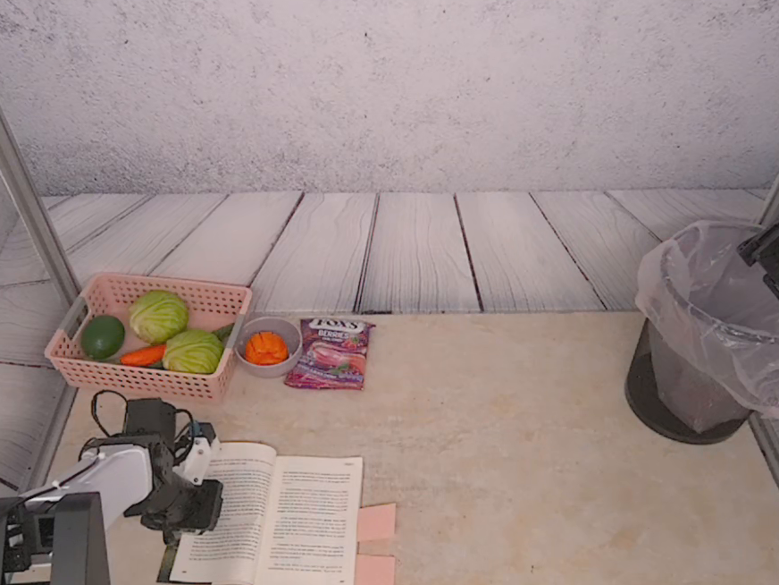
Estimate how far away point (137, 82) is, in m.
0.947
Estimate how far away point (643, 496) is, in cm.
99.8
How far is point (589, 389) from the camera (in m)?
1.126
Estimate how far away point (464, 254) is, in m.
1.168
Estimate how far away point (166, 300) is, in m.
1.164
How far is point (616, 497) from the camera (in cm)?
99.7
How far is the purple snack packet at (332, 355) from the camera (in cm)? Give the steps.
Opposite edges: (296, 348), (367, 362)
Physical span ~ 12.4 cm
Apparent span = sqrt((367 - 296)**2 + (362 - 348)**2) = 72 px
Focal length ~ 670 px
Depth = focal length * physical span / apparent span = 670 * 12.4 / 72 = 115.4 cm
